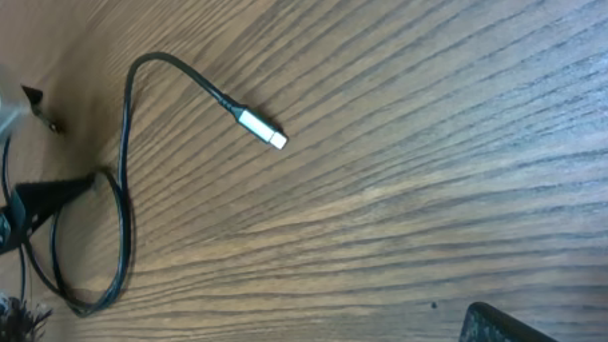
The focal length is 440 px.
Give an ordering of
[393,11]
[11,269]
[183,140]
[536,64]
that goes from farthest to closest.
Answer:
[11,269] → [183,140] → [393,11] → [536,64]

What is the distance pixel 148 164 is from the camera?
307 millimetres

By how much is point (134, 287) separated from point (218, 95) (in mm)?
166

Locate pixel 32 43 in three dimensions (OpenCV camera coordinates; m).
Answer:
(-0.286, -0.135, 0.424)

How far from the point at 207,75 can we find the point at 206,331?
16.3 centimetres

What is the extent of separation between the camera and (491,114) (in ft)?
0.584

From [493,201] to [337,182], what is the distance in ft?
0.228

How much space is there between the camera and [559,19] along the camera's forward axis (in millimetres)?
165

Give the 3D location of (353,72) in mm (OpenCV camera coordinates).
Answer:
(23, -47, 211)

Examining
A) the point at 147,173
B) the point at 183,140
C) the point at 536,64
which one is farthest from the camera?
the point at 147,173

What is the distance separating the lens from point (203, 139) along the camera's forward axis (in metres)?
0.272

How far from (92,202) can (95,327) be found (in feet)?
0.350

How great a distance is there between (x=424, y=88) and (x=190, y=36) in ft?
0.532

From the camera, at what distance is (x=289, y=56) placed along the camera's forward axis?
0.764ft

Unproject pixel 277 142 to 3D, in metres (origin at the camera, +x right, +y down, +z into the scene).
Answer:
(-0.015, -0.016, 0.237)

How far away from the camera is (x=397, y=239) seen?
0.200 meters

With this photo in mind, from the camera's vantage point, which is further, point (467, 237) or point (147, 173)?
point (147, 173)

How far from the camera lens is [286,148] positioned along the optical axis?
0.235m

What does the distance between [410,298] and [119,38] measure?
0.284m

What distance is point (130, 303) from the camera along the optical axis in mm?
322

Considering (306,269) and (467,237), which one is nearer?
(467,237)

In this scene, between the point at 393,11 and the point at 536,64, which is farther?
the point at 393,11

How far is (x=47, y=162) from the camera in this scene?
403 mm
